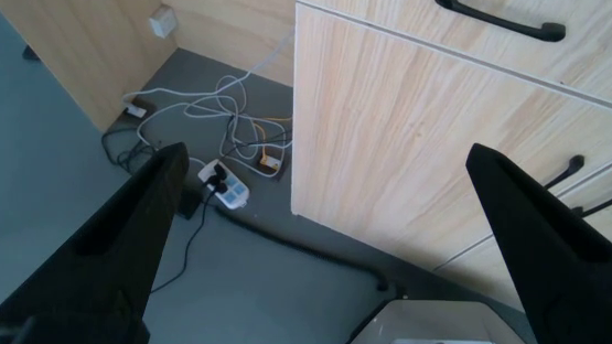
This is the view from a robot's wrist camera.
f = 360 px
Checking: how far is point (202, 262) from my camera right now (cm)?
It's roughly 103.2 cm from the lens.
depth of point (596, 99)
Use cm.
Close to 40.8 cm.
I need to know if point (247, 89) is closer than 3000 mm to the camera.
Yes.
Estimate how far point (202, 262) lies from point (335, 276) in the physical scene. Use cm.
roughly 37.7 cm
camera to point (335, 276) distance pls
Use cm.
103.9 cm or so.
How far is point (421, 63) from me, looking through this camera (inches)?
Depth: 18.0 in.
